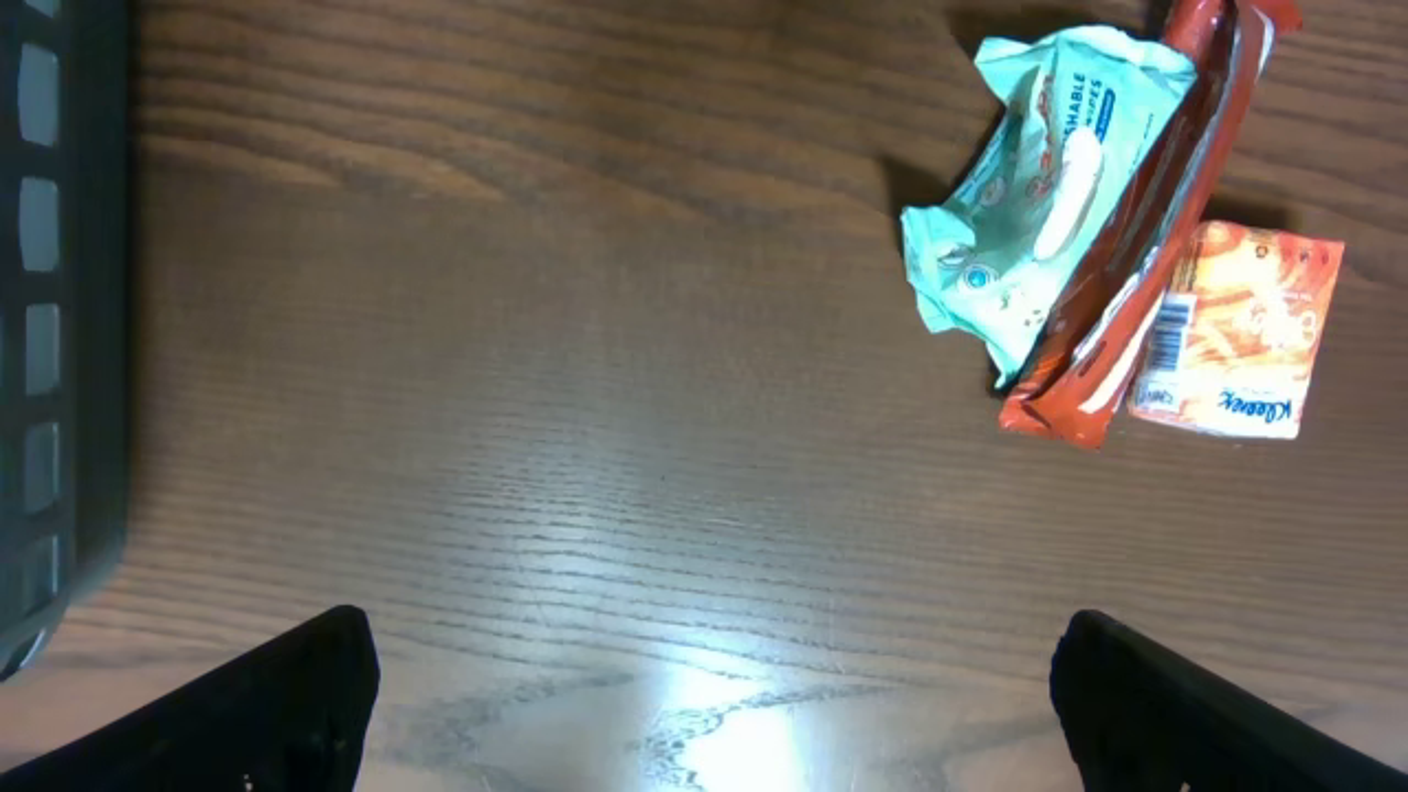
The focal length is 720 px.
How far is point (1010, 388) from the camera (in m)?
0.267
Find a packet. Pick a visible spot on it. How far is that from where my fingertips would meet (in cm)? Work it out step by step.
Where the fingertips would meet: pixel (702, 650), depth ≈ 9.5 cm
Packet: pixel (1239, 322), depth ≈ 25.0 cm
Ahead = object depth - fingertip depth = 25.0 - 9.5 = 15.5 cm
Right of the fingertips ≈ 18.8 cm
Down from the fingertips ≈ -6.0 cm
Total distance = √(ahead² + right² + down²) = √(15.5² + 18.8² + (-6.0)²) = 25.1 cm
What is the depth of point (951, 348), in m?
0.279
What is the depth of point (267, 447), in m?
0.273
